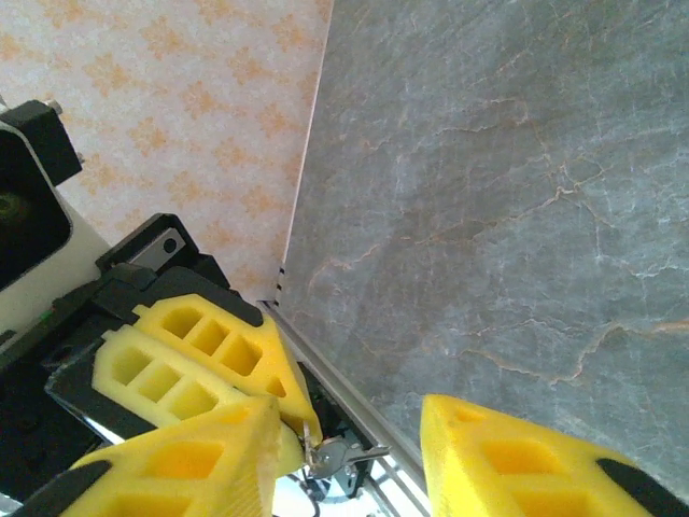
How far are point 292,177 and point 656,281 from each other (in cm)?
61.4

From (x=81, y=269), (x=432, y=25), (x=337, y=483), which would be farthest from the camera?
(x=337, y=483)

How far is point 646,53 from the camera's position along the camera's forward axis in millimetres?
243

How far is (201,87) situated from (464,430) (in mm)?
698

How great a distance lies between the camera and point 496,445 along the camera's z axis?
0.070 metres

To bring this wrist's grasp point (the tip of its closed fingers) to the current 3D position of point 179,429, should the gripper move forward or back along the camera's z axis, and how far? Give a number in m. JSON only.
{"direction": "back", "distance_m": 0.020}

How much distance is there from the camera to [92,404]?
11.0cm

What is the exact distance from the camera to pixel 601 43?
267 mm

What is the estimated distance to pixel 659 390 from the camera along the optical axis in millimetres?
222

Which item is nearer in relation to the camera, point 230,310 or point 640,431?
point 230,310

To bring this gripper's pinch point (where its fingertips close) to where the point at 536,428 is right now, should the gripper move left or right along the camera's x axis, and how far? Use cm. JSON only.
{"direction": "right", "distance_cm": 3.2}

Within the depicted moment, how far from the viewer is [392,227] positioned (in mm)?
443

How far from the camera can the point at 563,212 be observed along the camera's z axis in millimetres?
279

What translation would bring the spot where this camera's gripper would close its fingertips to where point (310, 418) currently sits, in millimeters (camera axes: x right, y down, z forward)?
(-11, 9, 21)

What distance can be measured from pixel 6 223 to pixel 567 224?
28.7 cm

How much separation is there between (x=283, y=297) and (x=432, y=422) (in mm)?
608

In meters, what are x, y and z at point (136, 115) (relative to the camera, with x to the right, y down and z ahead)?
(-0.317, -0.207, 0.622)

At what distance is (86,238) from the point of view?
15.3 centimetres

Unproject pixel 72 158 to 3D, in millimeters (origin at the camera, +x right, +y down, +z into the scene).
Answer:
(-83, -29, 125)

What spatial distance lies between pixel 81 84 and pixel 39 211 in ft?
1.933

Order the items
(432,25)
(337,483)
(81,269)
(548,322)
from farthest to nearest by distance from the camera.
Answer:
(337,483), (432,25), (548,322), (81,269)

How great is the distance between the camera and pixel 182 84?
0.641 m

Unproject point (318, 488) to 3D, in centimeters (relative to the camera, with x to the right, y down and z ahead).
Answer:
(-3.9, 29.3, 52.4)

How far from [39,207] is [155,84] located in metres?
0.595

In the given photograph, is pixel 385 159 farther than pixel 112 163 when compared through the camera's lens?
No

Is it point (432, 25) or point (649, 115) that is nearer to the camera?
point (649, 115)

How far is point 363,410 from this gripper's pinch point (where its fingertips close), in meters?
0.384
